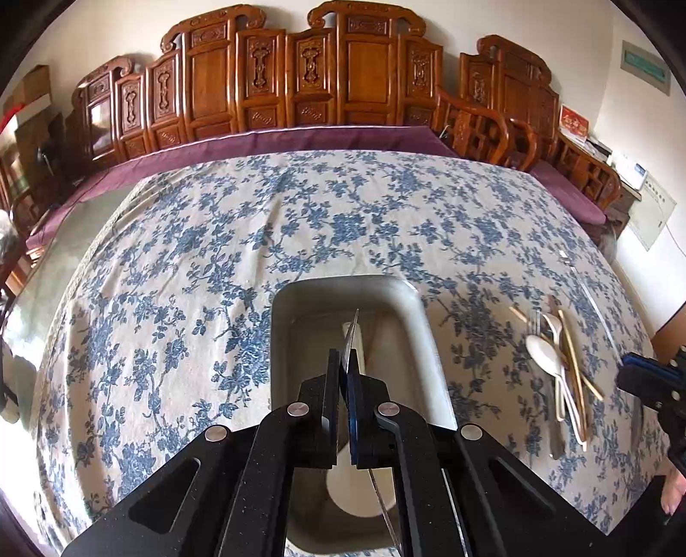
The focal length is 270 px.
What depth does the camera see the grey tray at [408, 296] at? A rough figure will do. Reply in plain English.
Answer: About 23 centimeters from the camera.
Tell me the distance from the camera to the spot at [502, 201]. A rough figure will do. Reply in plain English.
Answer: It's about 45 centimeters away.
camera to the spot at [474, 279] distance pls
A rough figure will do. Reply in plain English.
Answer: The depth is 31 centimeters.
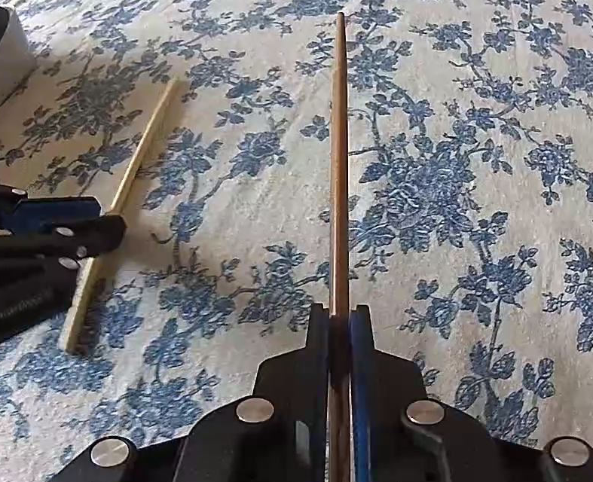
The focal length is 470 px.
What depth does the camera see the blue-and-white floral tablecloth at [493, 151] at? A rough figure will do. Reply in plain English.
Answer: About 25 centimeters from the camera.
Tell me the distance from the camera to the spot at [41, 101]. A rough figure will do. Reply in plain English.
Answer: It's about 30 centimeters away.
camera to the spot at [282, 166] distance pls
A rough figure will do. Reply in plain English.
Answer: The depth is 25 centimeters.
